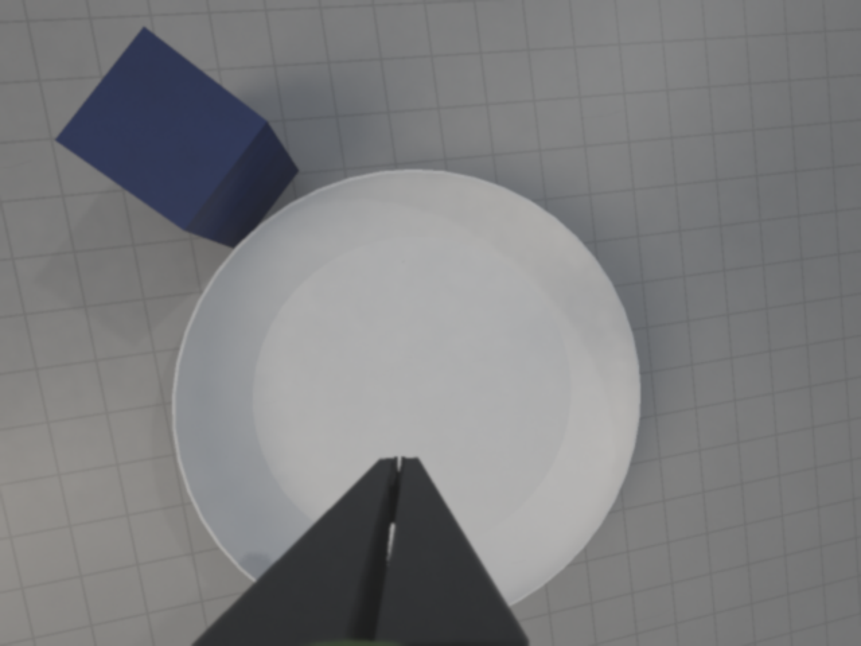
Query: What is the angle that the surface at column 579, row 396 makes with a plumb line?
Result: 66°
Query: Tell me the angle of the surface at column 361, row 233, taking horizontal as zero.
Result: 25°
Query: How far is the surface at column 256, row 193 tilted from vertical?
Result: 0°
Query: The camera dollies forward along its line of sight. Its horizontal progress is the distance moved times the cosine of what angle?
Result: 82°
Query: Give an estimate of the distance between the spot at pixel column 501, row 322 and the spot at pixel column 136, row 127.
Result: 19 cm
